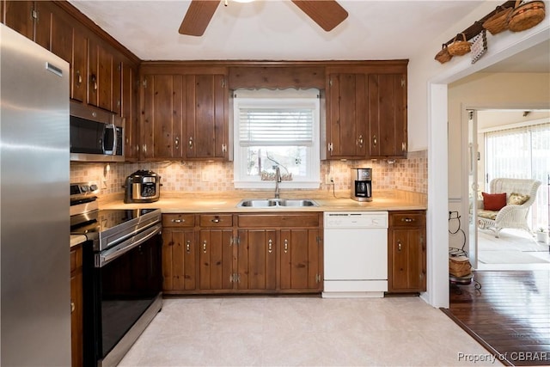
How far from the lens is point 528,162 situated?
5.57 m

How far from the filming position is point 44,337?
1151mm

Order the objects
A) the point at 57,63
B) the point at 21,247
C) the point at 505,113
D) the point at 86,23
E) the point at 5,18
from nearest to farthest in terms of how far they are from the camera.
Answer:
the point at 21,247
the point at 57,63
the point at 5,18
the point at 86,23
the point at 505,113

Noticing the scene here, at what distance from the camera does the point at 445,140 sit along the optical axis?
274cm

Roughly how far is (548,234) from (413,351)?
4409 millimetres

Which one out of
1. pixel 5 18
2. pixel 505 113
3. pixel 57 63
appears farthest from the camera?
pixel 505 113

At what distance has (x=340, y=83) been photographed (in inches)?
126

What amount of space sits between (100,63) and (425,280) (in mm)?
3532

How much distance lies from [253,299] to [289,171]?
149 cm

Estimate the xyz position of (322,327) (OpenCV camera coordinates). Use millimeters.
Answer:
(385, 1160, 2391)

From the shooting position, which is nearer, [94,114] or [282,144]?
[94,114]

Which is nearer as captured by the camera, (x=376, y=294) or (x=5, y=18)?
(x=5, y=18)

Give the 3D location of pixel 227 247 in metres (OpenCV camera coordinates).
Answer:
(-0.46, 0.62, 2.88)

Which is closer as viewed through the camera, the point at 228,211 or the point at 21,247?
the point at 21,247

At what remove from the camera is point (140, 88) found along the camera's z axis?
3.17 m

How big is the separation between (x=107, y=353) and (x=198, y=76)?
259cm

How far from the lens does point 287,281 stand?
2893mm

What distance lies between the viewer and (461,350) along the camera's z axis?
2.08 meters

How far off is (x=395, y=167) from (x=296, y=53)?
5.72ft

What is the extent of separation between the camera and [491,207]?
221 inches

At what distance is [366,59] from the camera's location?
316 cm

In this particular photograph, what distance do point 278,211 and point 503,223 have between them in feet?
15.3

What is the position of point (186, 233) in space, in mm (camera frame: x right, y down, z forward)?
(-861, 482, 2863)
